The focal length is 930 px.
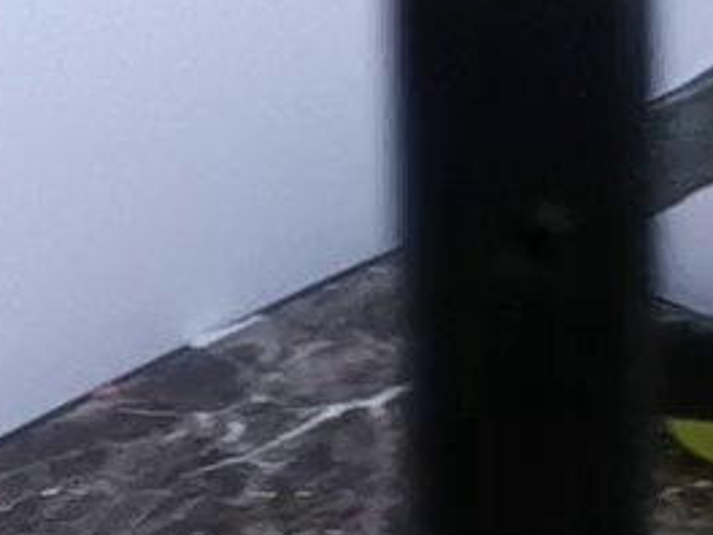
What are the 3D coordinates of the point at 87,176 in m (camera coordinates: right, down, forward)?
(-0.187, -0.065, 0.627)

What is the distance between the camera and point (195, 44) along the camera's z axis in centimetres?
65.4

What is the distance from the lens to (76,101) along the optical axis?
0.600 metres

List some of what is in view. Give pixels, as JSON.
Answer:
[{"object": "dark bar", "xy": [522, 352]}]

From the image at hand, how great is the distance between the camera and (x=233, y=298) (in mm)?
756

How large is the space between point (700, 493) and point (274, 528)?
266 millimetres

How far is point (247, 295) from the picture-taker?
76.6cm

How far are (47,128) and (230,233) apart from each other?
190mm

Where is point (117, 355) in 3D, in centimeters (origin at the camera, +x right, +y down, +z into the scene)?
(-18.2, 6.3, 68.8)

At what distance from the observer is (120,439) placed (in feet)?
1.972

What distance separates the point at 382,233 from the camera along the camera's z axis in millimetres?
857

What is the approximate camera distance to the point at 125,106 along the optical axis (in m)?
0.629

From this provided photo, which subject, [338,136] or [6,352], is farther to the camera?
[338,136]

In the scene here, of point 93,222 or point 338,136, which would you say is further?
point 338,136

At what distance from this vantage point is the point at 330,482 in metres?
0.562

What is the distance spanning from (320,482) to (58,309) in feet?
0.754

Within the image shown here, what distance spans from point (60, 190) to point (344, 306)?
0.254 metres

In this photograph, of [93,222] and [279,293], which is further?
[279,293]
